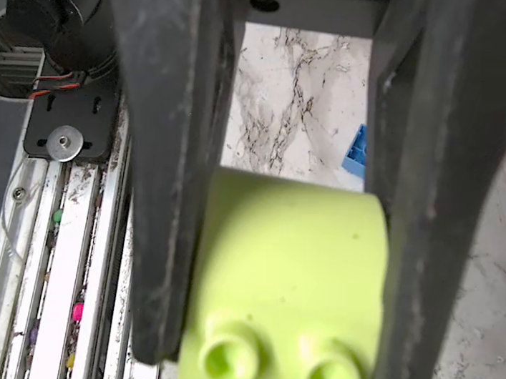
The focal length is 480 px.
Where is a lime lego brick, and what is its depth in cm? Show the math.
Position in the image: (283, 311)
Edges: (185, 323), (375, 357)
Apparent size = sqrt((375 - 185)^2 + (357 - 323)^2) = 193 px
Physical size ≈ 3.1 cm
Distance = focal length * physical size / apparent size = 480 * 3.1 / 193 = 7.7 cm
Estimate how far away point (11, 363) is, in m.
0.34
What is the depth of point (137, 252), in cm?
7.4
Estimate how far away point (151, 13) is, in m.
0.06
